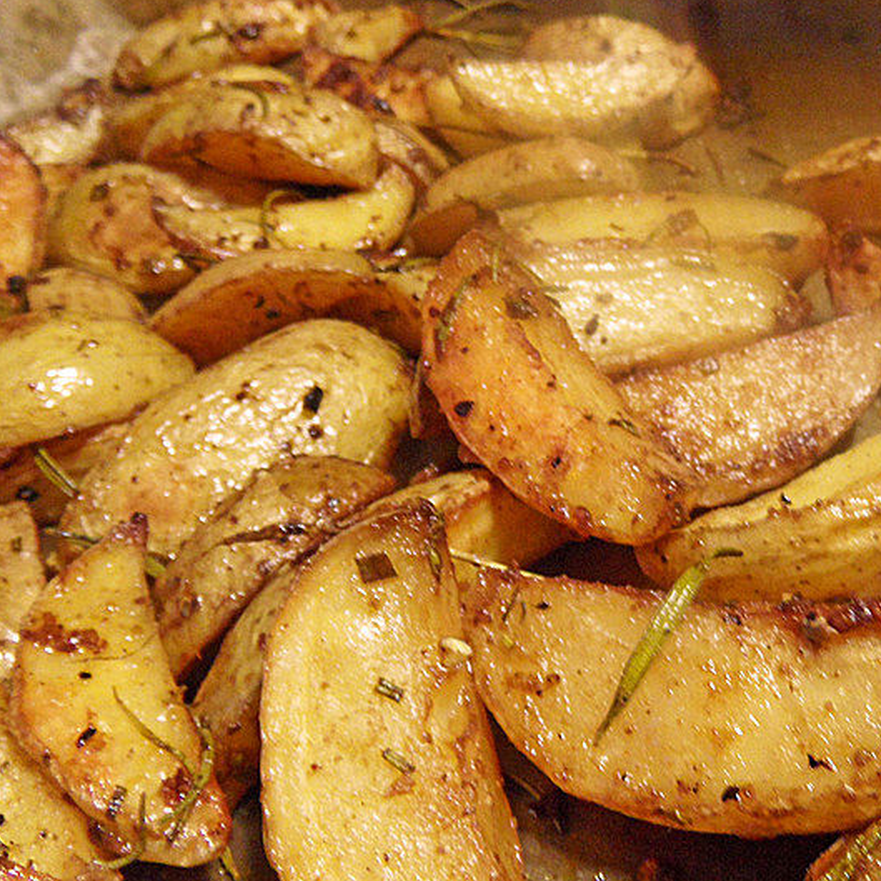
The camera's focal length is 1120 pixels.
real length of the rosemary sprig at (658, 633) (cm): 3.1
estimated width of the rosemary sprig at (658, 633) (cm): 0.3
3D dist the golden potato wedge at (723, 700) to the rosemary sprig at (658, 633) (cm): 1.2
